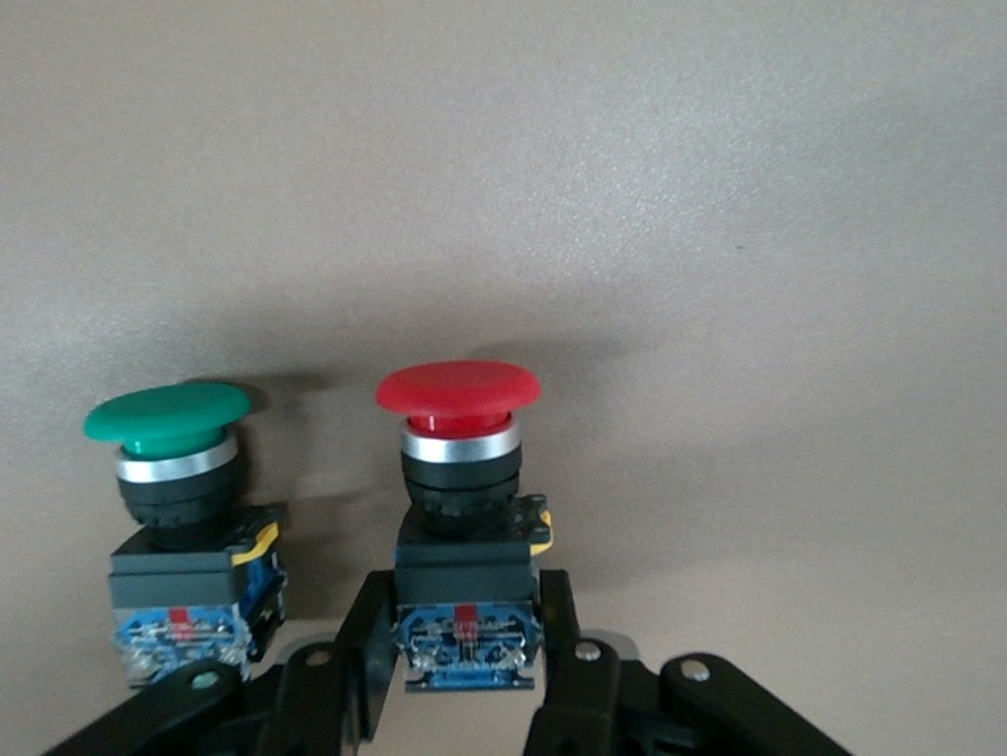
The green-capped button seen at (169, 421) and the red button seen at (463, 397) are 7.5 cm apart.
